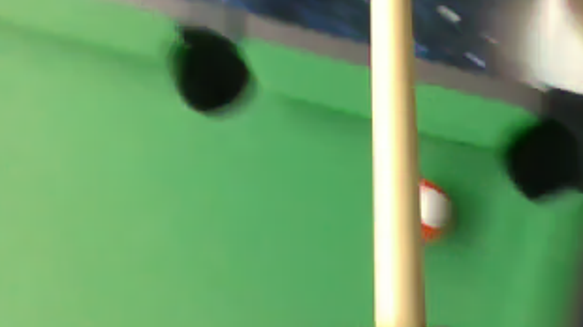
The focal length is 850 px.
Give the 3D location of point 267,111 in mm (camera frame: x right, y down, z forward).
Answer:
(-10, -22, 368)

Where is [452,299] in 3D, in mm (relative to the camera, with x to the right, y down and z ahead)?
(66, 56, 349)

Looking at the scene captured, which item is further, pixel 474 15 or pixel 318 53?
pixel 474 15

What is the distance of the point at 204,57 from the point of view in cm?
36.9

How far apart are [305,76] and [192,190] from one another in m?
0.075

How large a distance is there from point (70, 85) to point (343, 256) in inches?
5.52

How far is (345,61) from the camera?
327 mm

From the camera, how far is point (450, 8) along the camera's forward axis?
1.247ft

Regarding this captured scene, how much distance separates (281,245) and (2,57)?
0.148m

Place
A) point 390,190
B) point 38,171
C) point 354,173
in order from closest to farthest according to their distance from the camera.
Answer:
point 390,190 → point 354,173 → point 38,171

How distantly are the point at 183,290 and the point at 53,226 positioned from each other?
0.208 feet

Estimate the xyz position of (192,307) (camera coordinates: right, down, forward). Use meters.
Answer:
(-0.041, 0.061, 0.375)

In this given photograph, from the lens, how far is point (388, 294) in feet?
0.537

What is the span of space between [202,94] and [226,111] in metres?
0.013

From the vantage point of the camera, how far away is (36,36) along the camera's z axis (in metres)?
0.389

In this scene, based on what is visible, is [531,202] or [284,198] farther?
[284,198]

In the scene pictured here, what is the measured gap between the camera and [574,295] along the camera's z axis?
0.329m

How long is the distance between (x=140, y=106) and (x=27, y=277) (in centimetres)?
8.8

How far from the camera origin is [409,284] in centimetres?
16.3

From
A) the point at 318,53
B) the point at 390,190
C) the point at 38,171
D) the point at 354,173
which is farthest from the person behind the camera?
the point at 38,171

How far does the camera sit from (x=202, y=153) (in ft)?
1.229

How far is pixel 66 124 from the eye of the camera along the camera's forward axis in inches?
15.25
